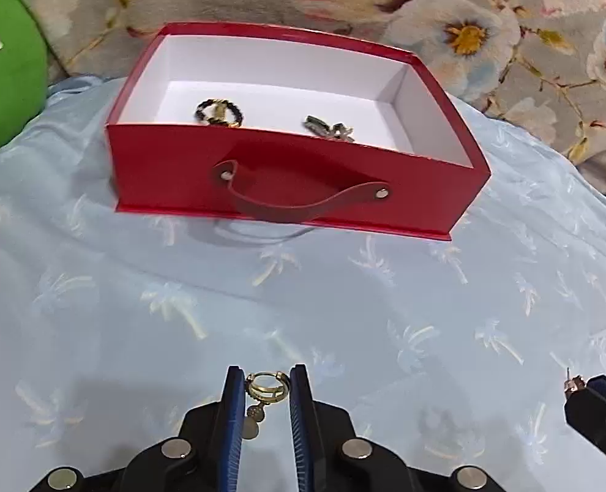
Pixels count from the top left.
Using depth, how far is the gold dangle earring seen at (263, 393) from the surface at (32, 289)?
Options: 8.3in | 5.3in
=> 8.3in
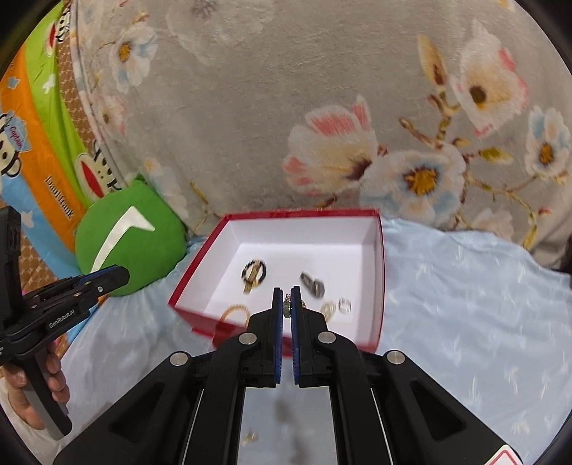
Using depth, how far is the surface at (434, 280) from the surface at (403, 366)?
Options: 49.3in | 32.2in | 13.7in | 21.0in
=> 13.7in
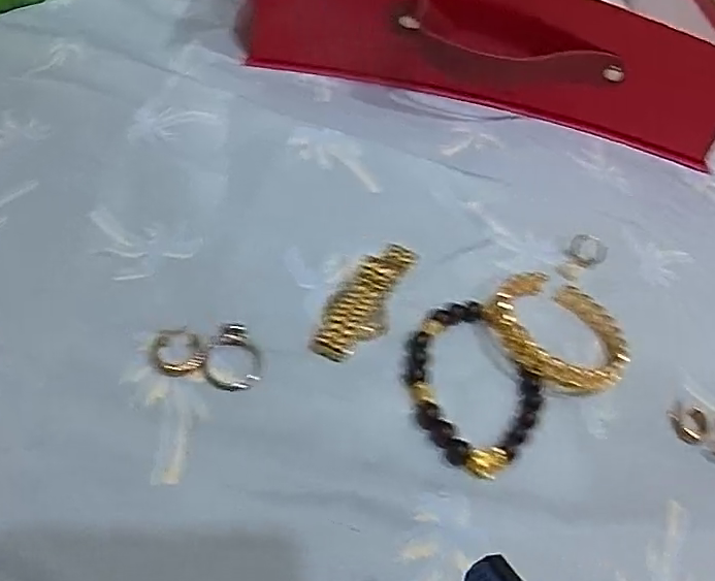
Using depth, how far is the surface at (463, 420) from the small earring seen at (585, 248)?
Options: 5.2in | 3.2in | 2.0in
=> 5.2in
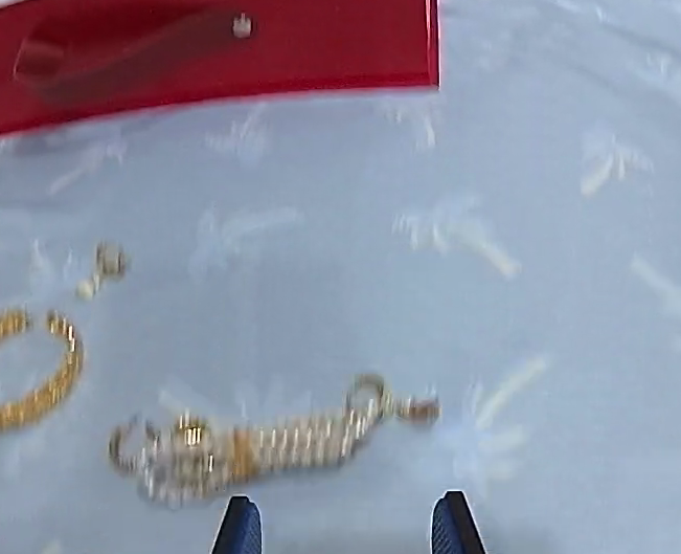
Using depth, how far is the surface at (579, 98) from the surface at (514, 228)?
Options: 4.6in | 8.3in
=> 4.6in
